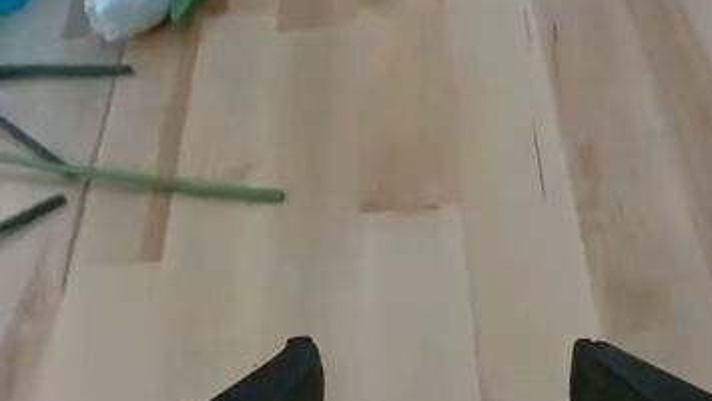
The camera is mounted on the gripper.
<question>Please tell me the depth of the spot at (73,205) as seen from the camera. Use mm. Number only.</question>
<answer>316</answer>
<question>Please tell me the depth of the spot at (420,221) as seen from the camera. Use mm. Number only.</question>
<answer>273</answer>
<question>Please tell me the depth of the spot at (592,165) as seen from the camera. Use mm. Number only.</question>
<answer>272</answer>
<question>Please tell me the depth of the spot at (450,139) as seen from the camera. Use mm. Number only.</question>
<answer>294</answer>
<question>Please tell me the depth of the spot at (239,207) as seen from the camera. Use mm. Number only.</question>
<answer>296</answer>
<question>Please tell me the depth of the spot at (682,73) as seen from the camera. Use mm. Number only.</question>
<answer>290</answer>
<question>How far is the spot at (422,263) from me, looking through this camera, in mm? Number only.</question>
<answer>261</answer>
